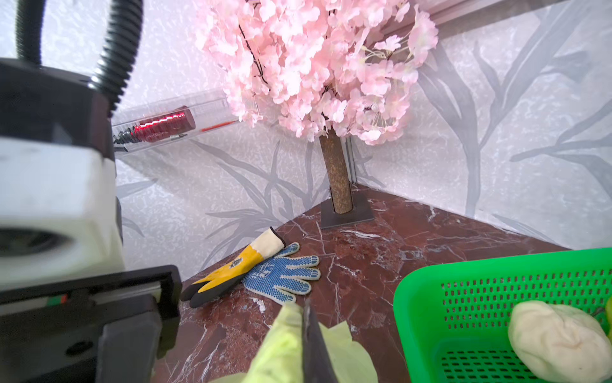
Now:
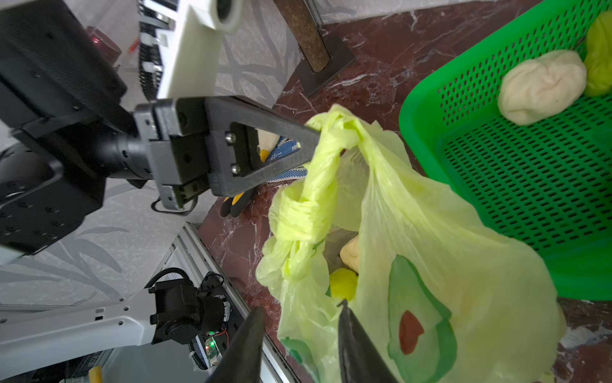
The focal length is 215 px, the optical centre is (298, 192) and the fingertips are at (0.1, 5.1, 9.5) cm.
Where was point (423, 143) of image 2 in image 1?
[415, 338]
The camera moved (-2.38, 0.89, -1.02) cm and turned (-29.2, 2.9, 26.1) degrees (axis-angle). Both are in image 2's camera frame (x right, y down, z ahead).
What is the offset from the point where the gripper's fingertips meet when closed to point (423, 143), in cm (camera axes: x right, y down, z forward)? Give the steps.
Match in image 1: (415, 338)
Lens distortion: small, but non-square pixels can throw off triangulation
Estimated depth ≈ 26.8 cm
Right of the camera ≈ 15.6 cm
Down from the camera ≈ -5.8 cm
Offset = (right, down, depth) - fingertips = (15.6, -5.8, 26.8) - (0.1, 5.1, 9.5) = (15.5, -10.9, 17.3) cm
Between the fingers? no
